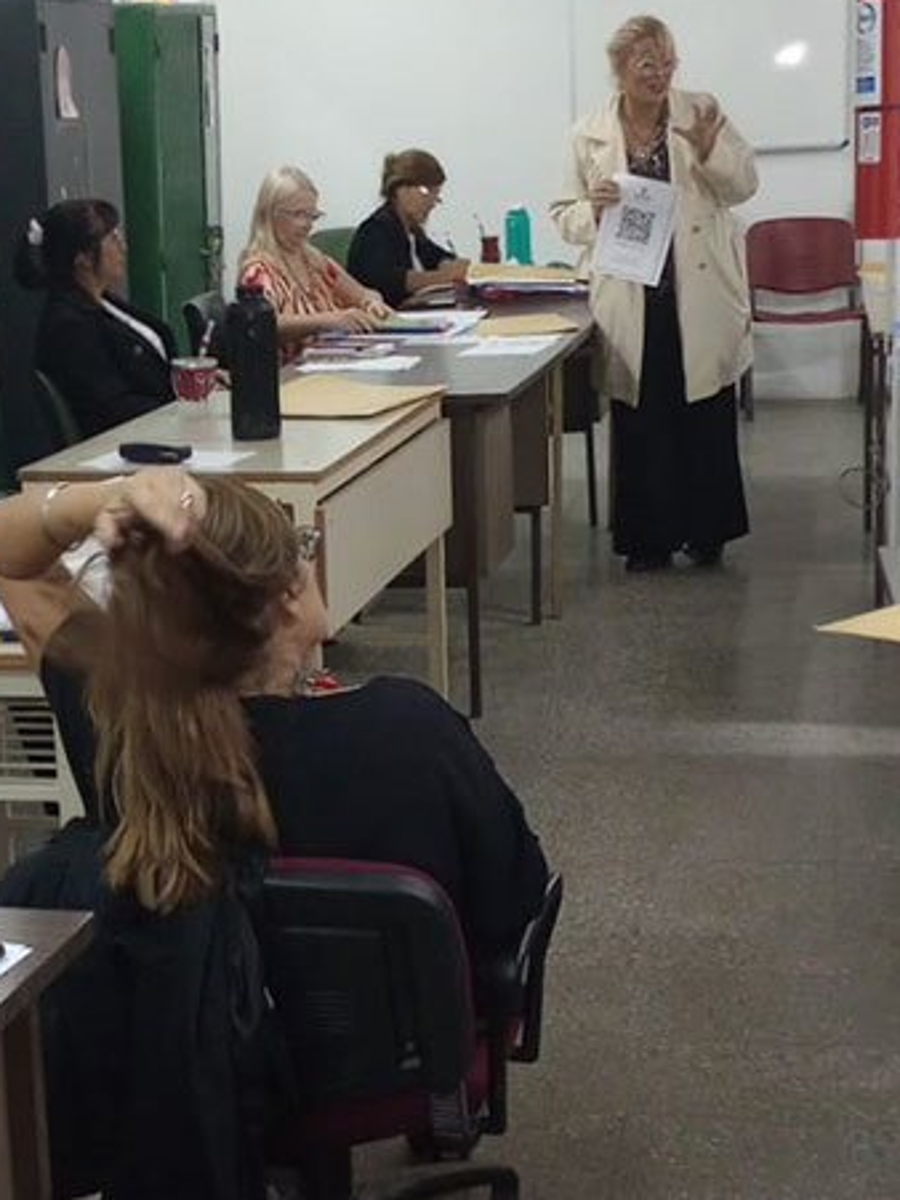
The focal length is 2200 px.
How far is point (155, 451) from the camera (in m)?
3.994
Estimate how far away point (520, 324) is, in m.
6.285
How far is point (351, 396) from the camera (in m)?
4.684
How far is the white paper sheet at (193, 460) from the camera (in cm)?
402.7
